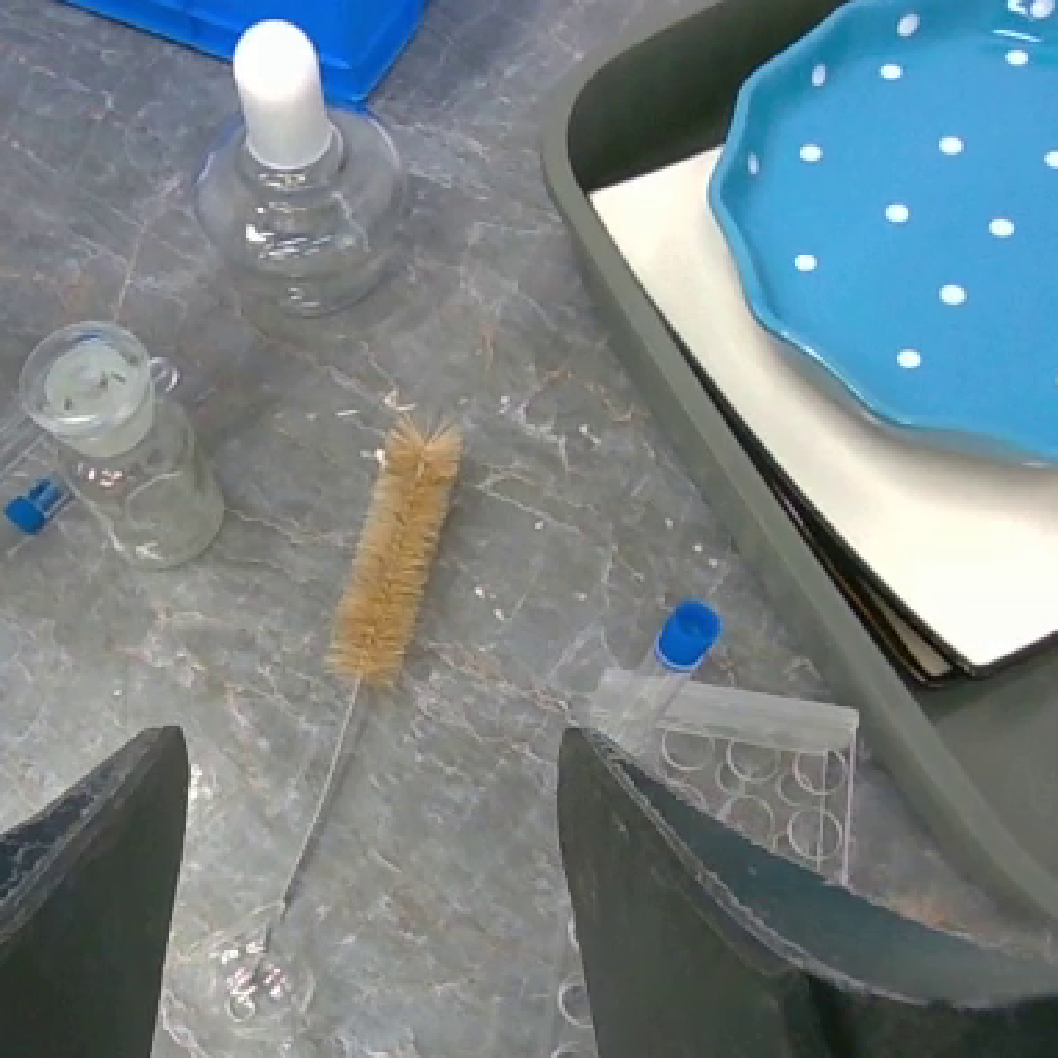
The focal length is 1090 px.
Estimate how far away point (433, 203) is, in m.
0.440
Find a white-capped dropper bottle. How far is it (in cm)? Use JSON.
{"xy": [300, 181], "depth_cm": 37.2}
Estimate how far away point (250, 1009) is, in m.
0.329
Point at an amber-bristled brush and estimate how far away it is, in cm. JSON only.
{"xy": [411, 497], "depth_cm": 36.8}
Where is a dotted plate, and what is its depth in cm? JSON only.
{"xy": [995, 192], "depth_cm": 36.0}
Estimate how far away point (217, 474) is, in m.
0.400
